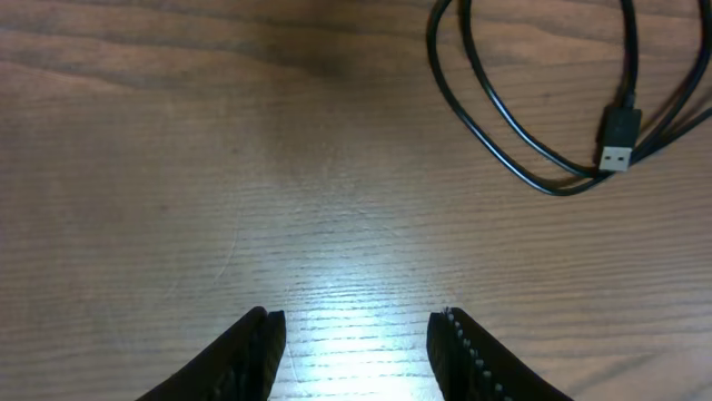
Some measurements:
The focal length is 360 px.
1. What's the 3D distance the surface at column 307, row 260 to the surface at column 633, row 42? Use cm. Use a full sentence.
The surface at column 633, row 42 lies at a distance from the surface at column 307, row 260 of about 21.1 cm.
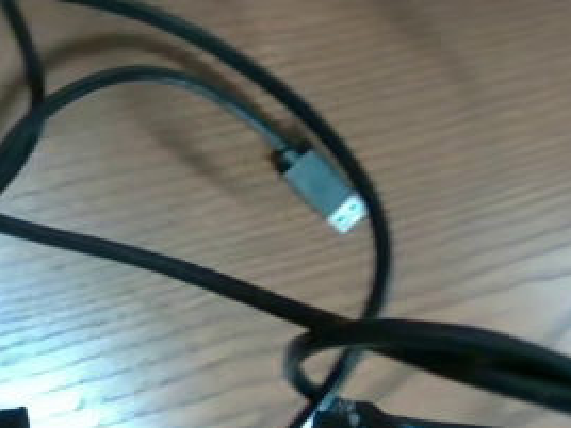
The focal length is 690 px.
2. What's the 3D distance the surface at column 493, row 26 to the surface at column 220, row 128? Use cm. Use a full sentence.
The surface at column 220, row 128 lies at a distance from the surface at column 493, row 26 of about 12.3 cm.
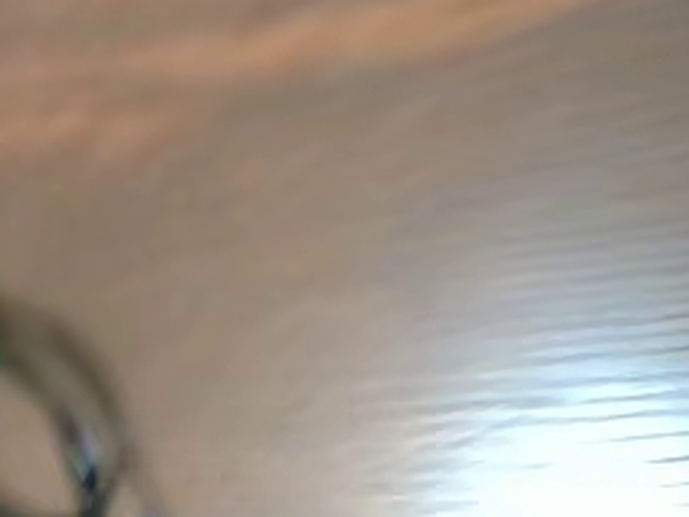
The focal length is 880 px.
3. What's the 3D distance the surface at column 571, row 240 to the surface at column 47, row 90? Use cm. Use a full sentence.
The surface at column 47, row 90 lies at a distance from the surface at column 571, row 240 of about 16.6 cm.
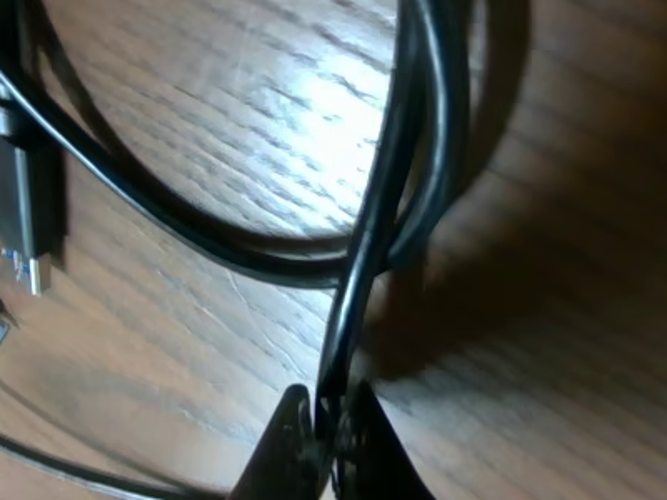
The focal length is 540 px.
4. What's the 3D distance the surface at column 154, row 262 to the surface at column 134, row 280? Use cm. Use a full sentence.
The surface at column 134, row 280 lies at a distance from the surface at column 154, row 262 of about 0.9 cm.
